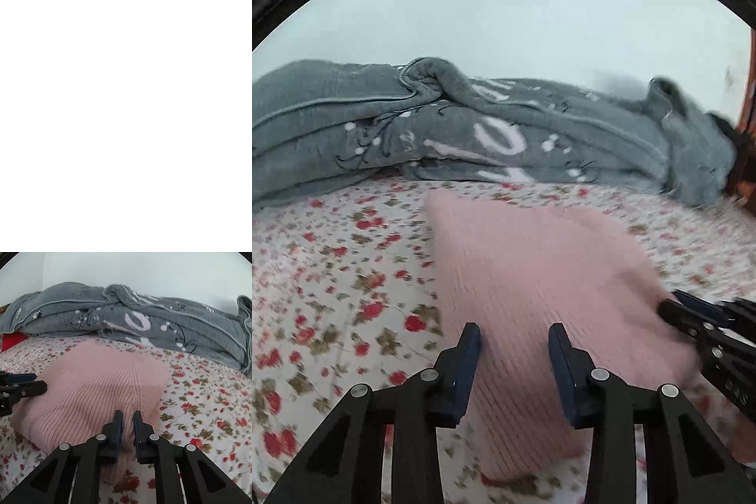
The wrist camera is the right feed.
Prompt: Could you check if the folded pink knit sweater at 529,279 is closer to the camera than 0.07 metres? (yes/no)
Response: No

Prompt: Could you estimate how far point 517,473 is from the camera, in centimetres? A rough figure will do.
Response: Approximately 8 centimetres

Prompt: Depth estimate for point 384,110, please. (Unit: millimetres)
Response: Approximately 321 millimetres

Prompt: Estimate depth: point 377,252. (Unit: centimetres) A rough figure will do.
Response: Approximately 25 centimetres

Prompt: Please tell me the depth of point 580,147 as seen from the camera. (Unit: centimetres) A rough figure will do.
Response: Approximately 42 centimetres

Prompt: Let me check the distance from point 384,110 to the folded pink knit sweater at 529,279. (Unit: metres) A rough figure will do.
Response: Approximately 0.39 metres

